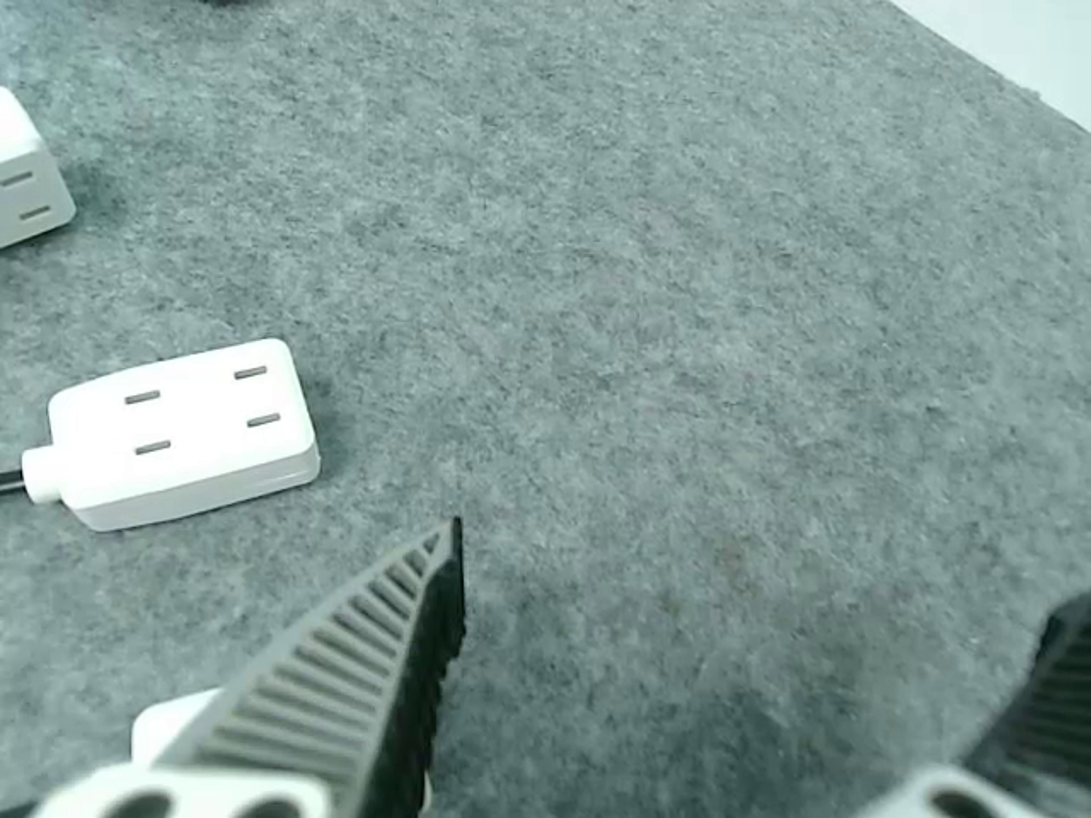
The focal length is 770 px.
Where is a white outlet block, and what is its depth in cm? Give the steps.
Pixel: (179, 430)
Endpoints: (146, 366), (184, 516)
Apparent size = sqrt((184 - 146)^2 + (516 - 366)^2) = 155 px
Physical size ≈ 3.3 cm
Distance from the camera = focal length * physical size / apparent size = 770 * 3.3 / 155 = 16.4 cm
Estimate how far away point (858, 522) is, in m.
0.22
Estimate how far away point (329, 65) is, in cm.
24.9
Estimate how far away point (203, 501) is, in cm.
16.9
